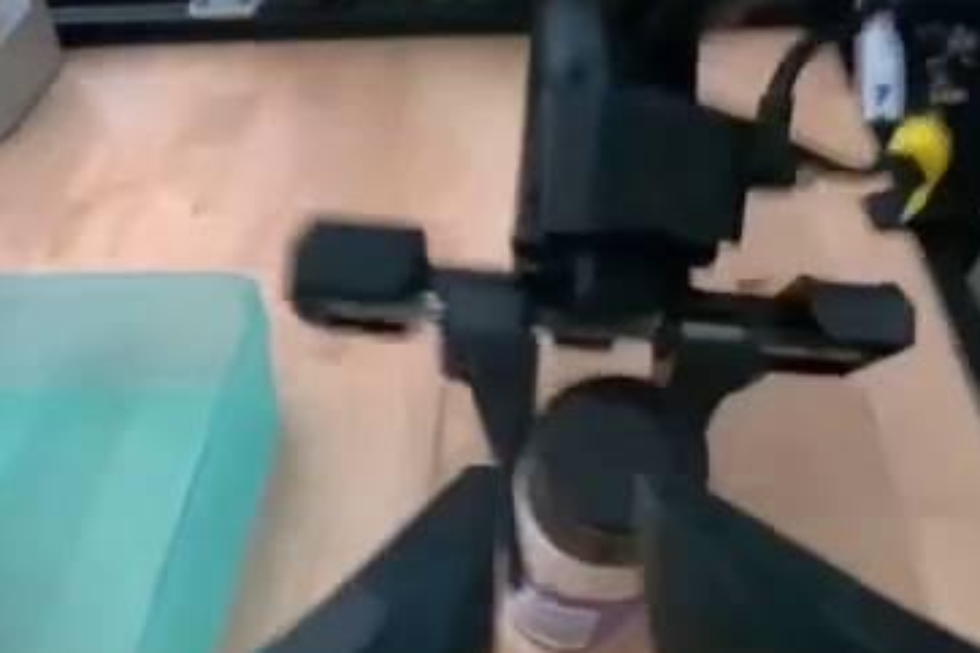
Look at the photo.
Input: Relative to the hand, does the small jar at (594,453) fall on the left or right? Reply in plain English.
Output: The small jar at (594,453)? right.
Input: Along the approach vector, what's the offset from the TCP to the small jar at (594,453)? Reply in plain English.
Output: About 11.0cm, forward only.
